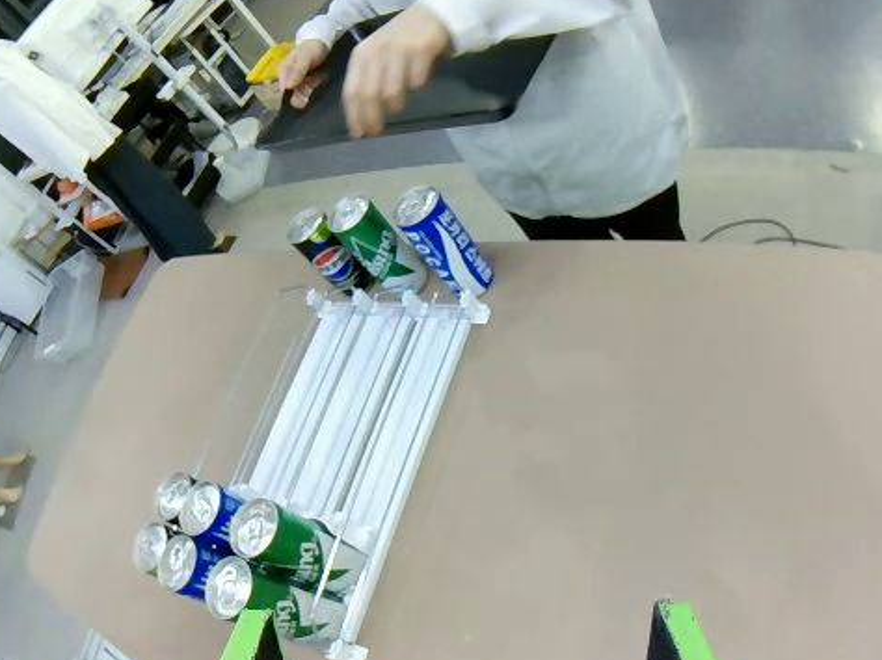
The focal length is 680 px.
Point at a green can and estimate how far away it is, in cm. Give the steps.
Position in the image: (287, 543)
Endpoints: (281, 574), (311, 518)
Apparent size = √((311 - 281)² + (574 - 518)²) = 64 px
Actual size ≈ 5.4 cm
Distance from the camera = focal length × actual size / apparent size = 680 × 5.4 / 64 = 57.4 cm
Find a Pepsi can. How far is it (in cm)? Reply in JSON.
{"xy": [307, 233], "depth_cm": 72.1}
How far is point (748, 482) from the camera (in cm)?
51.0
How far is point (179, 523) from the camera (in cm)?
56.6
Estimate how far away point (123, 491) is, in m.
0.865
